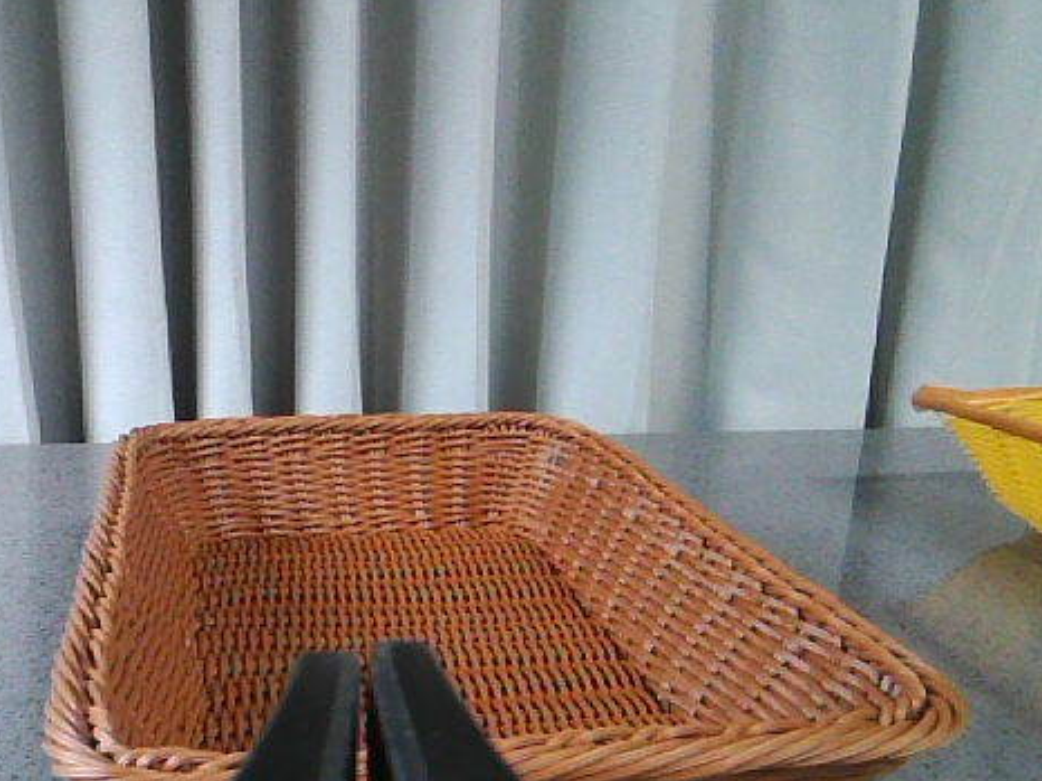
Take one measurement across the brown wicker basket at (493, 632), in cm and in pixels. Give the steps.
True span ≈ 25.2 cm
Opposite edges: (73, 608), (959, 694)
Span in the image = √((959 - 73)² + (694 - 608)²) = 890 px
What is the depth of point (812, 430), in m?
0.832
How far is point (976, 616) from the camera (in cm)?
51.4
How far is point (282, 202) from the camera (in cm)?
74.8
